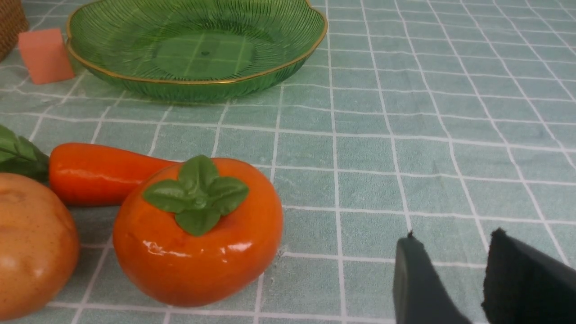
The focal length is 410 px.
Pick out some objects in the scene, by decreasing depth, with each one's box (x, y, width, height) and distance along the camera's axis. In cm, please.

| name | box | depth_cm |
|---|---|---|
| green glass plate | [67, 0, 261, 102] | 43.4 |
| orange carrot | [0, 125, 176, 82] | 25.7 |
| light orange round fruit | [0, 173, 80, 148] | 19.8 |
| orange persimmon | [113, 155, 170, 152] | 19.5 |

